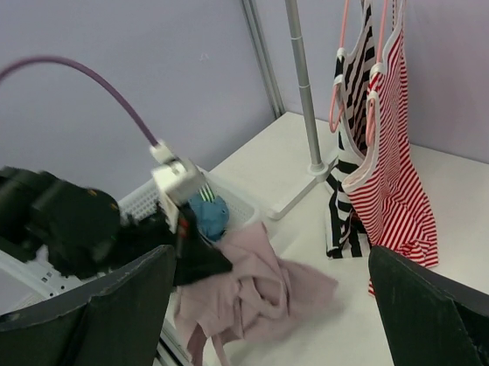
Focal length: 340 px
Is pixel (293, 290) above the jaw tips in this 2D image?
No.
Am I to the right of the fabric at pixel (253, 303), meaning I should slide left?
Yes.
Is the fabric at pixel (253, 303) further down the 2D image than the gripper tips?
Yes.
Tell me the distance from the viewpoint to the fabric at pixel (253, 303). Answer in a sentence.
Measured from the camera, the fabric at pixel (253, 303) is 44.7 centimetres away.
